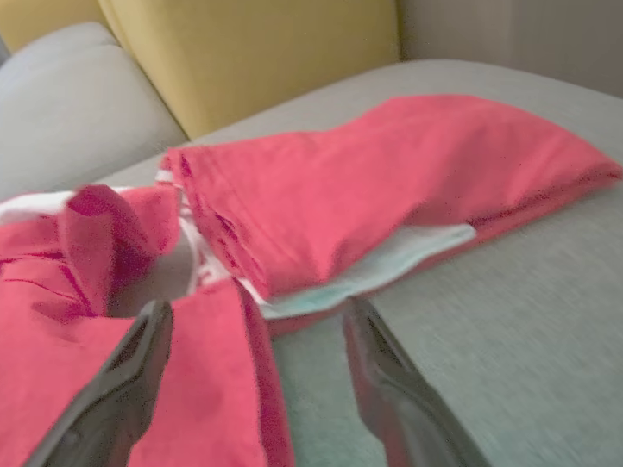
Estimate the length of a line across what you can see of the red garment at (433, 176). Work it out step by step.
Physical size ~ 20.9 cm
Edges: (198, 229), (586, 142)
Size in the image = sqrt((586 - 198)**2 + (229 - 142)**2) = 398 px
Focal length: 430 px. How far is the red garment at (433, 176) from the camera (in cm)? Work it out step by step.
Distance from the camera = focal length * physical size / size in the image = 430 * 20.9 / 398 = 22.6 cm
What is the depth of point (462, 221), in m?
0.203
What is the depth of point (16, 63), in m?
1.843
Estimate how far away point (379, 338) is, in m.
0.094
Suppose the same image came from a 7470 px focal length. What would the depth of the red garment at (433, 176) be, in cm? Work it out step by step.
Distance from the camera = focal length * physical size / size in the image = 7470 * 20.9 / 398 = 392.3 cm
